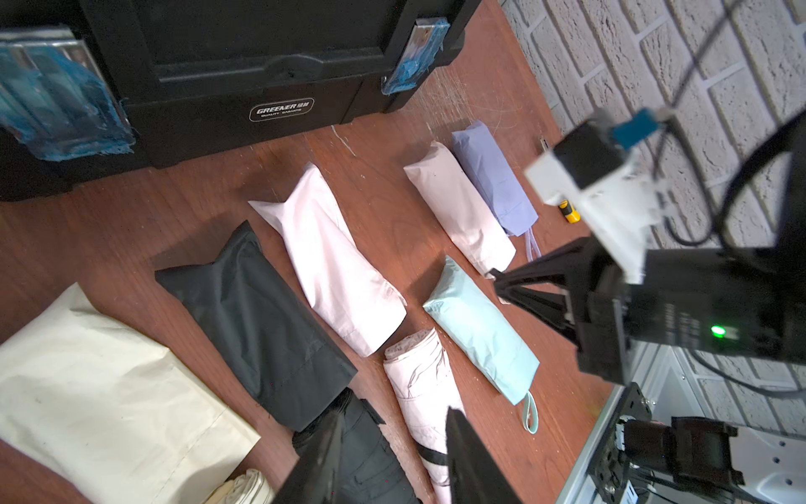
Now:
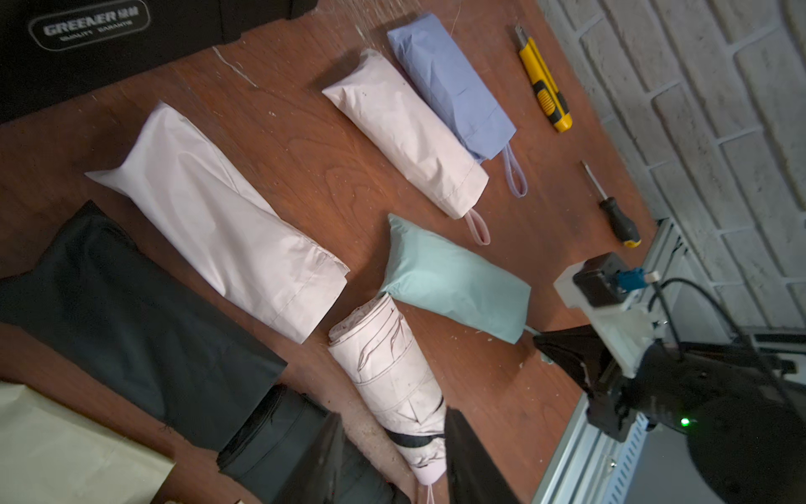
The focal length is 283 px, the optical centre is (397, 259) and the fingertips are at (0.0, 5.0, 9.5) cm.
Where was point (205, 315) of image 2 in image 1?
[307, 319]
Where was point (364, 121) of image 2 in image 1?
[429, 193]
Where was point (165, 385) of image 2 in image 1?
[266, 369]
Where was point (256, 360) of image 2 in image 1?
[339, 361]
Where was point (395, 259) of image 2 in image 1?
[444, 285]
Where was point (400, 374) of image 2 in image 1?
[439, 397]
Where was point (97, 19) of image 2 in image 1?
[285, 107]
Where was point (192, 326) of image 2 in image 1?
[298, 325]
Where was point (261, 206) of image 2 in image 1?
[353, 244]
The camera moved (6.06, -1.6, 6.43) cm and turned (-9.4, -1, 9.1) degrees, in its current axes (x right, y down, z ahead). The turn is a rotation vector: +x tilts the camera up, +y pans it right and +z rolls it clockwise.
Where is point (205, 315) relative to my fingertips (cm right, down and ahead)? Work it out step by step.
In image 1: (307, 319)
Lens distortion: small
Without the rotation = (307, 319) rotated by (9.4, 1, -9.1) degrees = (321, 284)
Parallax in x = 321 − 205 = 116 px
Pixels from centre = 321 − 397 = -76 px
Depth = (focal length × move right − pixels from centre × move ahead) ÷ parallax = (283 × 6.06 − (-76) × 6.43) ÷ 116 = (1714.98 − (-488.68)) ÷ 116 = 2203.66 ÷ 116 = 19.0 cm
Right of the camera ≈ -12.8 cm
Down from the camera ≈ 3.5 cm
Offset = (right, down, depth) − fingertips = (-12.8, 3.5, 19.0) − (0.0, 5.0, 9.5) = (-12.8, -1.5, 9.5) cm
If I closed now, would that point be between the fingertips? no
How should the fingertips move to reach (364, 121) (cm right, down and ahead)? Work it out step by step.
In image 1: (429, 193)
Lens distortion: small
Without the rotation = (429, 193) rotated by (9.4, 1, -9.1) degrees = (421, 137)
Parallax in x = 421 − 364 = 57 px
Pixels from centre = 421 − 397 = 24 px
Depth = (focal length × move right − pixels from centre × move ahead) ÷ parallax = (283 × 6.06 − 24 × 6.43) ÷ 57 = (1714.98 − 154.32) ÷ 57 = 1560.66 ÷ 57 = 27.4 cm
Right of the camera ≈ -3.2 cm
Down from the camera ≈ -12.6 cm
Offset = (right, down, depth) − fingertips = (-3.2, -12.6, 27.4) − (0.0, 5.0, 9.5) = (-3.2, -17.6, 17.9) cm
If I closed now, would that point be between the fingertips? no
